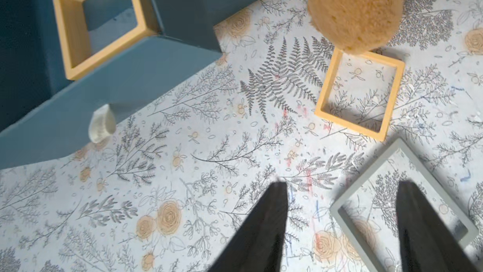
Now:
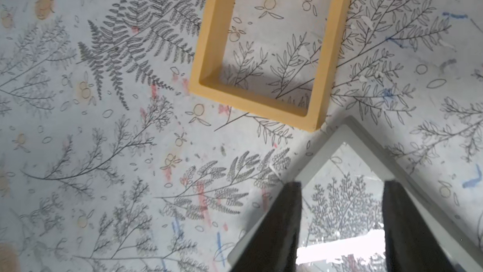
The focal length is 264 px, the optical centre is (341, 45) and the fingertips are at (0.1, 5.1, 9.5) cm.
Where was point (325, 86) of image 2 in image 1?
[389, 118]
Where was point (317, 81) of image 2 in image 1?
[385, 115]
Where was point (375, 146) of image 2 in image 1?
[413, 155]
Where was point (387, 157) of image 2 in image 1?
[420, 161]
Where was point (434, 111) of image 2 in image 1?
[445, 138]
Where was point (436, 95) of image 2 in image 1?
[447, 129]
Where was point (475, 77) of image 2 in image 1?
[467, 121]
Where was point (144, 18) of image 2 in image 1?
[283, 71]
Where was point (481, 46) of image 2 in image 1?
[471, 106]
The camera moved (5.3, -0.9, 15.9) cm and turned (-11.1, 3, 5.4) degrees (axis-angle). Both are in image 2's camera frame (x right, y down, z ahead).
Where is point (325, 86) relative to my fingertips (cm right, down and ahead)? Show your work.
Match in image 1: (389, 118)
Lens distortion: small
Without the rotation = (389, 118) rotated by (11.1, -3, -5.4) degrees = (378, 61)
Shift in x = 378 − 325 = 53 px
Pixels from centre = 378 − 341 = 37 px
Depth = (focal length × move right − pixels from centre × move ahead) / shift = (264 × 5.3 − 37 × 15.9) / 53 = (1399.2 − 588.3) / 53 = 810.9 / 53 = 15.3 cm
Right of the camera ≈ -0.9 cm
Down from the camera ≈ 2.2 cm
From the fingertips = (right, down, depth) − fingertips = (-0.9, 2.2, 15.3) − (0.1, 5.1, 9.5) = (-1.0, -2.9, 5.8) cm
If I closed now, would that point be between the fingertips? no
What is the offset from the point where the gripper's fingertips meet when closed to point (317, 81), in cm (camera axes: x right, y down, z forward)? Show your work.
Match in image 1: (385, 115)
Lens distortion: small
Without the rotation = (385, 115) rotated by (11.1, -3, -5.4) degrees = (374, 58)
Shift in x = 374 − 317 = 57 px
Pixels from centre = 374 − 341 = 33 px
Depth = (focal length × move right − pixels from centre × move ahead) / shift = (264 × 5.3 − 33 × 15.9) / 57 = (1399.2 − 524.7) / 57 = 874.5 / 57 = 15.3 cm
Right of the camera ≈ -1.4 cm
Down from the camera ≈ 1.9 cm
From the fingertips = (right, down, depth) − fingertips = (-1.4, 1.9, 15.3) − (0.1, 5.1, 9.5) = (-1.5, -3.2, 5.8) cm
If I closed now, would that point be between the fingertips? no
